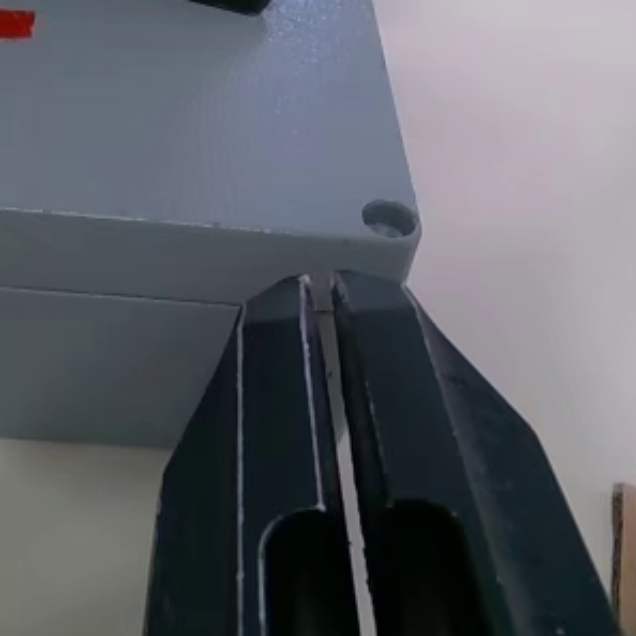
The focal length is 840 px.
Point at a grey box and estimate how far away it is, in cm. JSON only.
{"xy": [135, 155], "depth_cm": 11.0}
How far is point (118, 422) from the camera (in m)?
0.130
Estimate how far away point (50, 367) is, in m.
0.118
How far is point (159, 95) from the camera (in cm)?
12.2
